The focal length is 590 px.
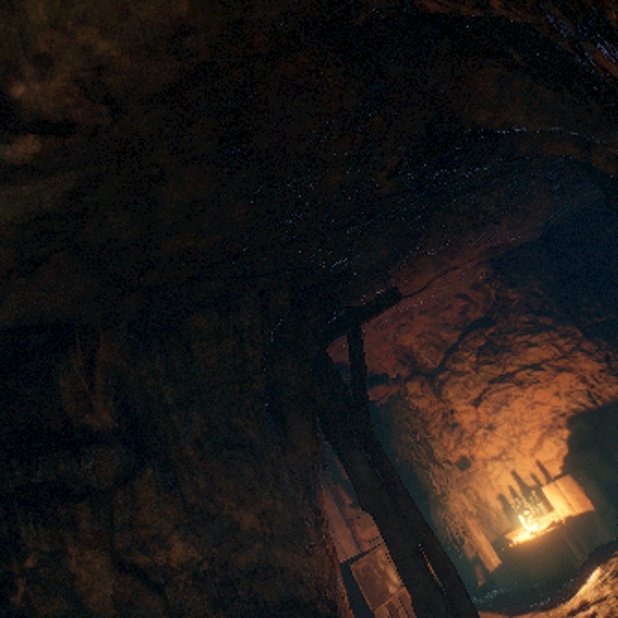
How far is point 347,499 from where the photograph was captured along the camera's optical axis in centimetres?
1334

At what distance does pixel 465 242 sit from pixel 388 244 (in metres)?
1.72

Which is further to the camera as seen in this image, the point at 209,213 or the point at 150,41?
the point at 209,213

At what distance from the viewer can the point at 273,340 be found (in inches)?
287

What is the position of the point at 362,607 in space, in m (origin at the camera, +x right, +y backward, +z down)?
(0.77, -9.62, 4.47)

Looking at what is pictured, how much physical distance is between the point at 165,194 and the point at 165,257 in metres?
0.93

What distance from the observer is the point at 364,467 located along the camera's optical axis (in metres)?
7.28

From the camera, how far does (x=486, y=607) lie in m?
9.80

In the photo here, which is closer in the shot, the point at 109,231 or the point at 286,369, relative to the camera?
the point at 109,231

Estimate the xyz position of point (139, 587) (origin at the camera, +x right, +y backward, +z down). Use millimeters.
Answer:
(-1428, -5113, 2274)

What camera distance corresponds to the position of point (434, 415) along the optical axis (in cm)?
1209

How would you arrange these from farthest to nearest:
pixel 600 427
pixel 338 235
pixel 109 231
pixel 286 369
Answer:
pixel 600 427 > pixel 286 369 > pixel 338 235 > pixel 109 231

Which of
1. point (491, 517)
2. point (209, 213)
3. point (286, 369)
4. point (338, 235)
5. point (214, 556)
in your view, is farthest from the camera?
point (491, 517)

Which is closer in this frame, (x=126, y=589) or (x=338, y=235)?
(x=126, y=589)

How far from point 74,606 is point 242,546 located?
1771 millimetres

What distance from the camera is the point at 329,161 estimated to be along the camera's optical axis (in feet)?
16.3

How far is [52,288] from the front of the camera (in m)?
4.50

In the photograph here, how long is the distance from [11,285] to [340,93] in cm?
278

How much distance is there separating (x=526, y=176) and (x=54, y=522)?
21.7 feet

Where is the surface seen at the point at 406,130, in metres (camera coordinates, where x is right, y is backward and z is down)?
(0.82, -4.92, -1.54)

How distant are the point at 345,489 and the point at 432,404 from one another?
290 centimetres

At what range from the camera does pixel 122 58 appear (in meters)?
3.03

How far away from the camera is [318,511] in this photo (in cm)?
715
